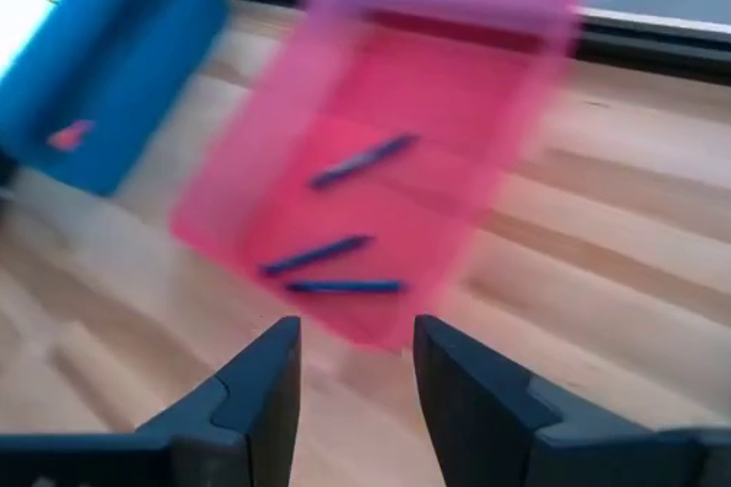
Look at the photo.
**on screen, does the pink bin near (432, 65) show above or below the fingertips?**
The pink bin near (432, 65) appears above the fingertips in the 2D image.

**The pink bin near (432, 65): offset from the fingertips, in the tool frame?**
You'd move 3.1 inches right, 2.6 inches up and 12.1 inches forward.

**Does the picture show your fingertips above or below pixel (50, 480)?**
The fingertips appear above pixel (50, 480) in the picture.

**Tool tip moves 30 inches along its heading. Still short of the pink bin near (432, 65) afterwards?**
No

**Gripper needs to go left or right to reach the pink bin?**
I'm going with right.

